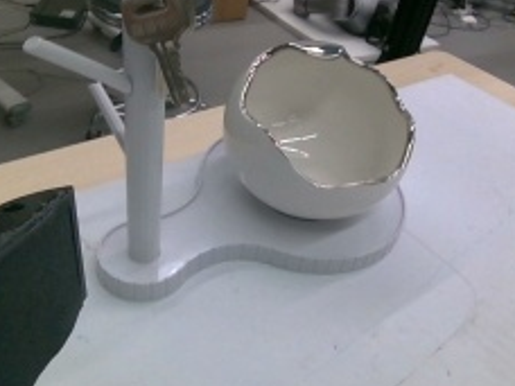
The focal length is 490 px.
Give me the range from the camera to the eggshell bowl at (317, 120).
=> Its depth is about 39.5 centimetres.
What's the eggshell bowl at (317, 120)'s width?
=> About 12.3 centimetres.
